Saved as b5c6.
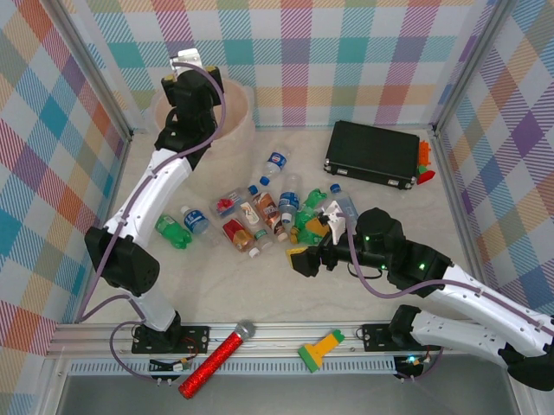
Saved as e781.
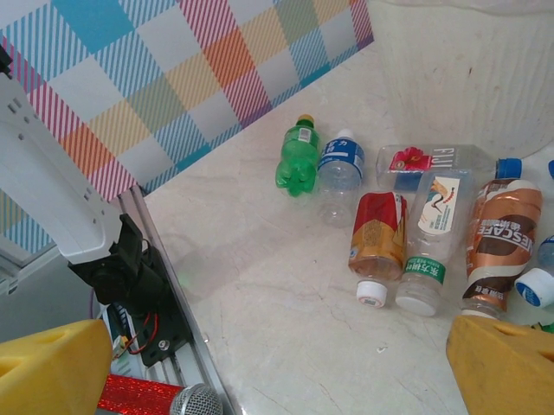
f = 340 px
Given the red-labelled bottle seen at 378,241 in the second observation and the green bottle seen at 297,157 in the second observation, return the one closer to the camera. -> red-labelled bottle
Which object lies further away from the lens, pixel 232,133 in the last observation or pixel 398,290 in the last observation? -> pixel 232,133 in the last observation
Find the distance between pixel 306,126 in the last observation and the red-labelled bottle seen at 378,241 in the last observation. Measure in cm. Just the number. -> 26.6
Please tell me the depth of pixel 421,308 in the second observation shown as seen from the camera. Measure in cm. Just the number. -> 33.8
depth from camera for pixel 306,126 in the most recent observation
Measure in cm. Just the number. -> 56.2
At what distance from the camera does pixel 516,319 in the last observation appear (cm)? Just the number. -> 32.0
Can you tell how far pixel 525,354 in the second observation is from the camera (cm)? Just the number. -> 6.8
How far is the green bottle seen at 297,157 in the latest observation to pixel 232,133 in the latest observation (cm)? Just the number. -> 32.2
